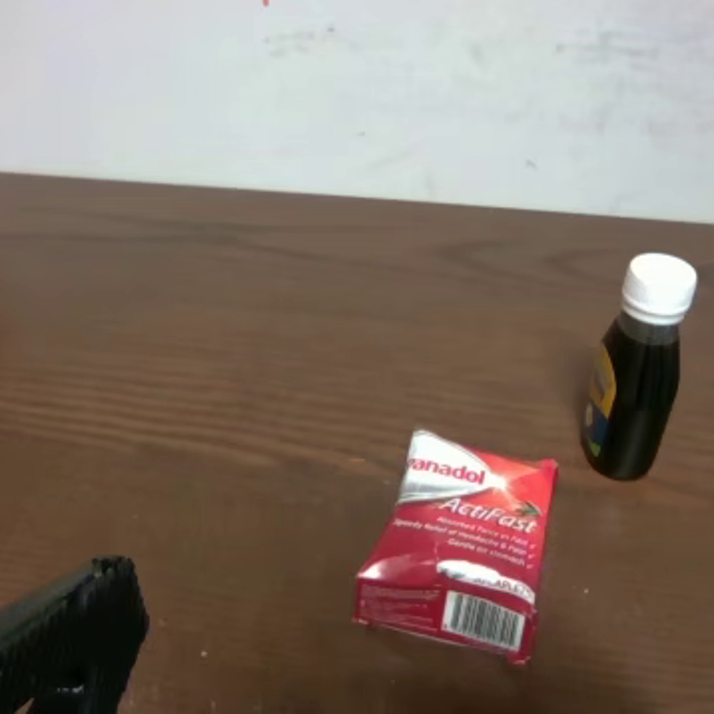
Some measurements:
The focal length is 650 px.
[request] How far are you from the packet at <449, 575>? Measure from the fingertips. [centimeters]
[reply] approximately 15.5cm
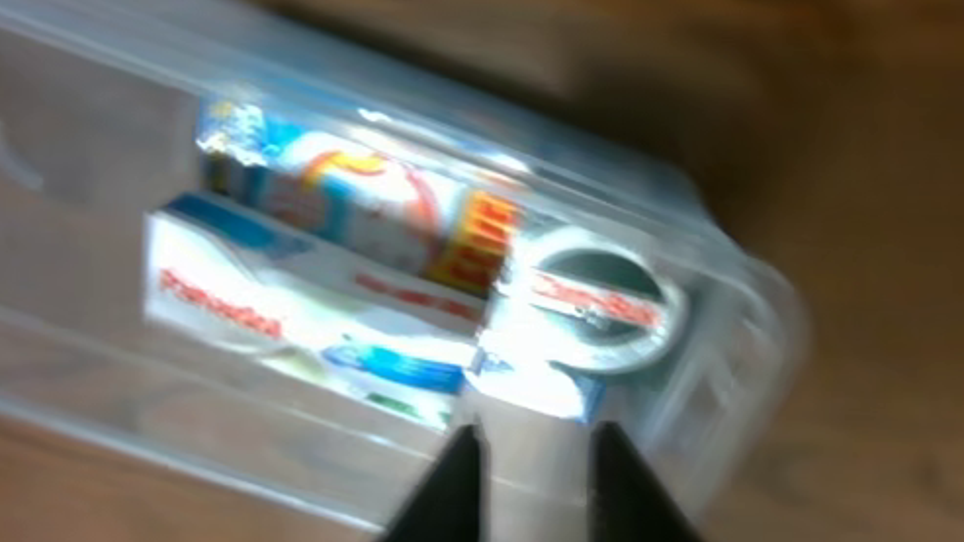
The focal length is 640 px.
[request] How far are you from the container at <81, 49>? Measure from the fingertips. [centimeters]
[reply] approximately 26.0cm
